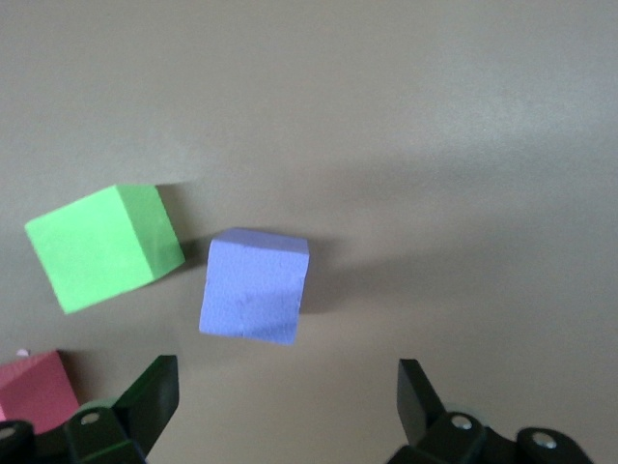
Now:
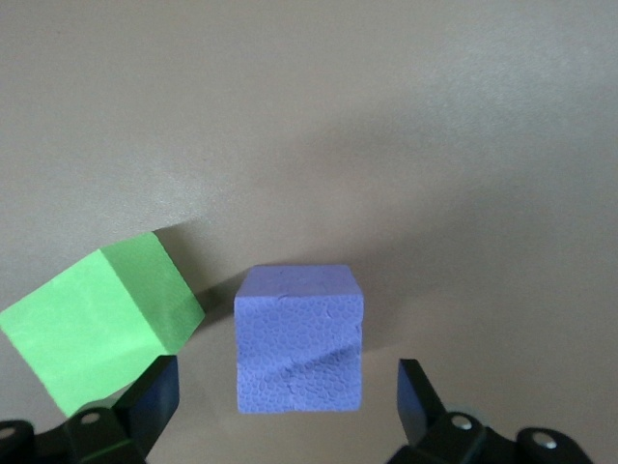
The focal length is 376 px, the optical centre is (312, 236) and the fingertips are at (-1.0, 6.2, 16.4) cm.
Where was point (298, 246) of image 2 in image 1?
[270, 220]
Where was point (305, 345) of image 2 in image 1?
[258, 286]
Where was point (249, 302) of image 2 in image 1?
[221, 245]
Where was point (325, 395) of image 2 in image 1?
[268, 329]
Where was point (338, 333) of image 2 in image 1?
[285, 282]
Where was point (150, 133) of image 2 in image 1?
[165, 106]
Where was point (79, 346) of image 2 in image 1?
[85, 258]
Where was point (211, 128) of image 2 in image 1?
[217, 110]
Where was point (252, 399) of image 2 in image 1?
[211, 322]
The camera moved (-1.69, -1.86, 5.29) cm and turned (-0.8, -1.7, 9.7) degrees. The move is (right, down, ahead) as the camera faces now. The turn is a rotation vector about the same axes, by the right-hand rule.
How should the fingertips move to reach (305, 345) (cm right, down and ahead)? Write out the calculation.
Same point in image 1: (258, 286)
Lens distortion: small
Without the rotation = (258, 286) rotated by (0.8, 1.7, -9.7) degrees = (278, 288)
Parallax in y = 288 - 345 = -57 px
Pixels from centre = 288 - 236 = 52 px
Depth = (focal length * move down - pixels from centre * move ahead) / parallax = (376 * (-1.86) - 52 * 5.29) / (-57) = (-699.36 - 275.08) / (-57) = -974.44 / (-57) = 17.1 cm
Right of the camera = (x - centre x) * depth / focal length = (305 - 312) * 17.1 / 376 = -0.3 cm
Down from the camera = (y - centre y) * depth / focal length = (345 - 236) * 17.1 / 376 = 5.0 cm
Offset = (right, down, depth) - fingertips = (-0.3, 5.0, 17.1) - (-1.0, 6.2, 16.4) = (0.7, -1.2, 0.7) cm
Would the fingertips close on that exact spot? maybe
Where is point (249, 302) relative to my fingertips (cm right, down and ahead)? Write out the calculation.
Same point in image 1: (221, 245)
Lens distortion: small
Without the rotation = (221, 245) rotated by (0.8, 1.7, -9.7) degrees = (235, 254)
Parallax in y = 254 - 302 = -48 px
Pixels from centre = 254 - 236 = 18 px
Depth = (focal length * move down - pixels from centre * move ahead) / parallax = (376 * (-1.86) - 18 * 5.29) / (-48) = (-699.36 - 95.22) / (-48) = -794.58 / (-48) = 16.6 cm
Right of the camera = (x - centre x) * depth / focal length = (249 - 312) * 16.6 / 376 = -2.8 cm
Down from the camera = (y - centre y) * depth / focal length = (302 - 236) * 16.6 / 376 = 2.9 cm
Offset = (right, down, depth) - fingertips = (-2.8, 2.9, 16.6) - (-1.0, 6.2, 16.4) = (-1.8, -3.3, 0.2) cm
Would the fingertips close on that exact spot? no
